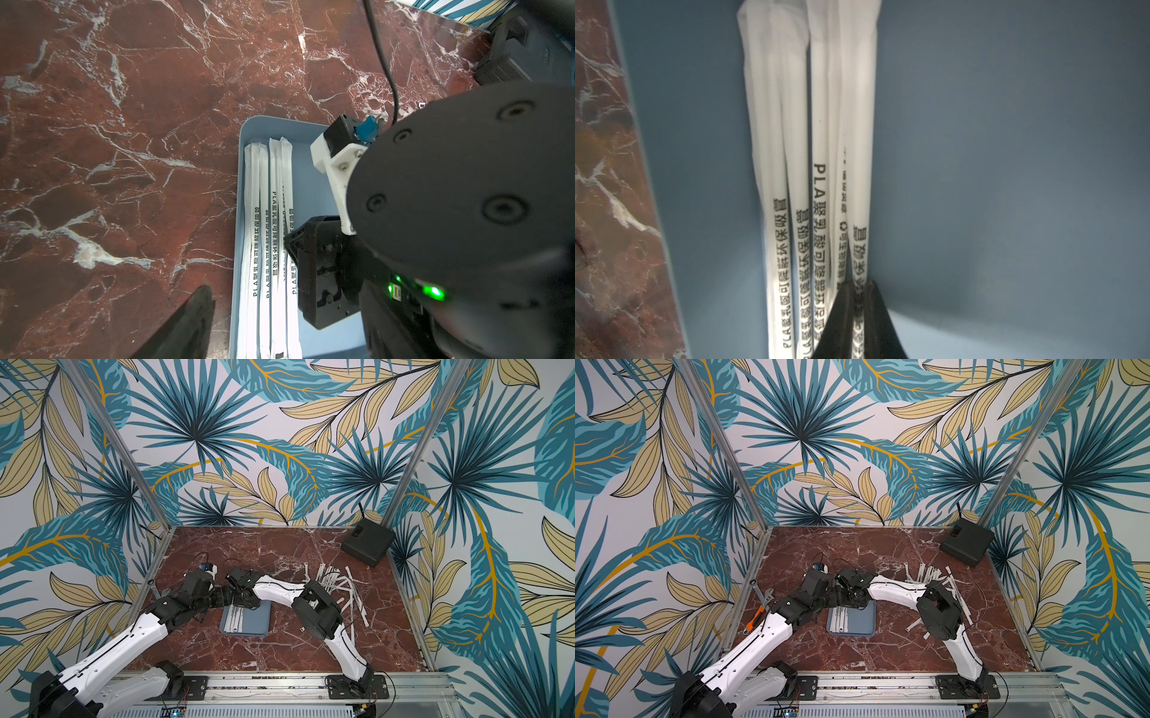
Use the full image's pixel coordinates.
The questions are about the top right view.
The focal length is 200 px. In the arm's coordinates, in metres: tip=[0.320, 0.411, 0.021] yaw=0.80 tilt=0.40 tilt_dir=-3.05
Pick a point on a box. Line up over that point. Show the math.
Box: at (1010, 155)
Where the gripper would land: (859, 291)
Error right in the picture ~ 0.054 m
Error up in the picture ~ 0.062 m
Picture right, in the arm's axes = (cos(yaw), sin(yaw)) = (cos(0.80), sin(0.80)) = (0.697, 0.717)
Picture up, in the arm's axes = (-sin(yaw), cos(yaw)) = (-0.717, 0.697)
Move = error right * picture right + error up * picture up = 0.054 * (0.697, 0.717) + 0.062 * (-0.717, 0.697) = (-0.007, 0.082) m
New position = tip + move = (0.320, 0.411) + (-0.007, 0.082) = (0.313, 0.493) m
Length of the move = sqrt((-0.007)**2 + 0.082**2) = 0.082 m
Lined up already (within 0.02 m)? 0.082 >= 0.02, so no
